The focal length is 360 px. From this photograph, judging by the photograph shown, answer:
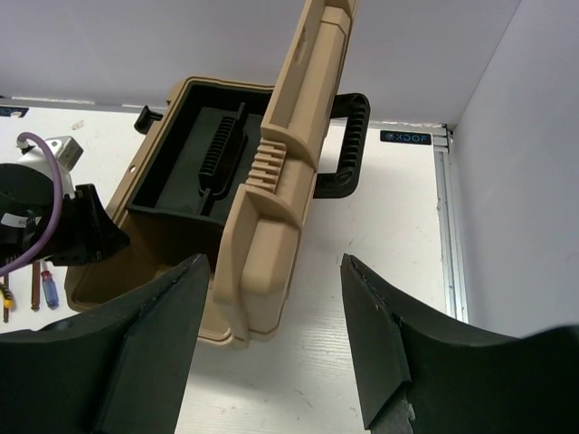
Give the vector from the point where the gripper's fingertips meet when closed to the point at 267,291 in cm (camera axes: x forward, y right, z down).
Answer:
(9.2, -0.9, 3.1)

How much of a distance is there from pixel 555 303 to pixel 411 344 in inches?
18.41

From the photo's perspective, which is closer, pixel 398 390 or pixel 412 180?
pixel 398 390

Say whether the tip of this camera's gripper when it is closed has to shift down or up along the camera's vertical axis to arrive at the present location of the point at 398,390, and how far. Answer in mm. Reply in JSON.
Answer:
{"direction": "down", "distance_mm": 20}

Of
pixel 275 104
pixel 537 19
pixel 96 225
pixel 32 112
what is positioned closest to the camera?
pixel 275 104

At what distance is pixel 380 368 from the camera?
0.296 ft

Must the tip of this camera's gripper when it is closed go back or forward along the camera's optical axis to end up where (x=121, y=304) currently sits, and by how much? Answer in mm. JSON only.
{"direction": "back", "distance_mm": 57}

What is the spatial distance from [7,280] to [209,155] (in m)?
0.47

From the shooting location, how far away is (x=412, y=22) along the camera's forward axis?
2.049 ft

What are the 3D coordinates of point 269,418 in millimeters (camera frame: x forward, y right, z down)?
(531, -31, 296)

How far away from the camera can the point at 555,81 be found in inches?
18.19

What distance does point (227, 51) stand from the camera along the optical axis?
0.73 meters

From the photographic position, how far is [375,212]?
0.69 m

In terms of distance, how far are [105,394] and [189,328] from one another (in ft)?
0.18

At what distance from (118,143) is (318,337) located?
2.053 feet

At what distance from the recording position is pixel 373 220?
68.8 centimetres

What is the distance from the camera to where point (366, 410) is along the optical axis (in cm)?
10.5

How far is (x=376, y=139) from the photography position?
786 millimetres

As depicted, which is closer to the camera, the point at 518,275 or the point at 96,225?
the point at 96,225

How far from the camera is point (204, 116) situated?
662 mm

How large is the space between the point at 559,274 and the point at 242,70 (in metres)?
0.67

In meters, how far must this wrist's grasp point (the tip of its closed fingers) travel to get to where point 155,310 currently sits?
0.07

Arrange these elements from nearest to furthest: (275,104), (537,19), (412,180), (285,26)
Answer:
1. (275,104)
2. (537,19)
3. (285,26)
4. (412,180)

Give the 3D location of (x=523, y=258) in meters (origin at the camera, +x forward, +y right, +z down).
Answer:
(0.497, 0.331, 0.051)

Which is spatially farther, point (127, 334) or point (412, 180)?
point (412, 180)

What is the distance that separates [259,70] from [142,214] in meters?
0.42

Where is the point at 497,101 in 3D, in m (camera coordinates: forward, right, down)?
(0.620, 0.367, -0.214)
